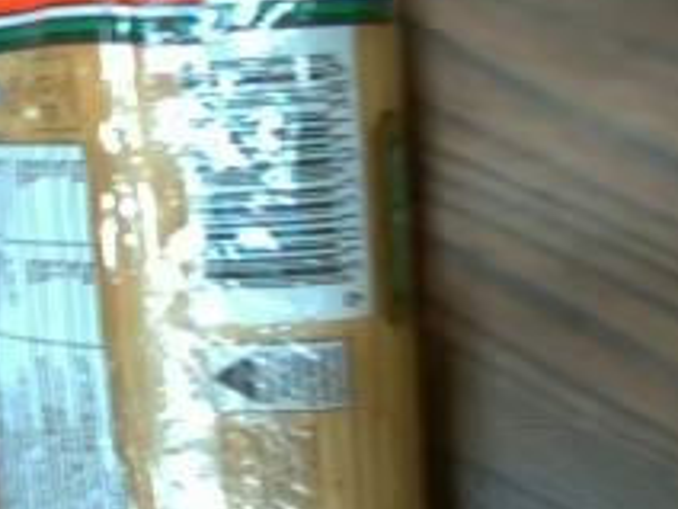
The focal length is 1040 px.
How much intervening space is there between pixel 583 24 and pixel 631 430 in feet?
0.226

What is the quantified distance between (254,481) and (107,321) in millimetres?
34

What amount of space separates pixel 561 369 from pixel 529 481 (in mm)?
22

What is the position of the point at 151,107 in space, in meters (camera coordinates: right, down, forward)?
(-0.028, -0.022, 0.159)

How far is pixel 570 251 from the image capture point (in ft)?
0.573

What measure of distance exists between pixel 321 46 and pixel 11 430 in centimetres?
8.5

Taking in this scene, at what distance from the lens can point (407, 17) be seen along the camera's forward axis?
0.177 metres

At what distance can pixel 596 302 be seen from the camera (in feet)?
0.574

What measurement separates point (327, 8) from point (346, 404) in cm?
6.0

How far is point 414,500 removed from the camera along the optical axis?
174 millimetres

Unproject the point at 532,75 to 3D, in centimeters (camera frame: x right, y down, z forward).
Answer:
(3.2, -3.0, 17.2)

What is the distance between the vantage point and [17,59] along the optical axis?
0.166 m

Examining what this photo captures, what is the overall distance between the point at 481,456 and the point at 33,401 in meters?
0.079

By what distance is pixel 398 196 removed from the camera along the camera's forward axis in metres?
0.166

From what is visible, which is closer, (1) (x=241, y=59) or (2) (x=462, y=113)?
(1) (x=241, y=59)

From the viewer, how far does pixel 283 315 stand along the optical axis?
16.0 cm

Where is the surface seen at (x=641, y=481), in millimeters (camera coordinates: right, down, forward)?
(53, 40, 177)

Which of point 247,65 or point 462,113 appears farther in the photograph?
point 462,113

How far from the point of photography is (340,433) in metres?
0.163

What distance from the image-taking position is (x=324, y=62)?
0.156 metres
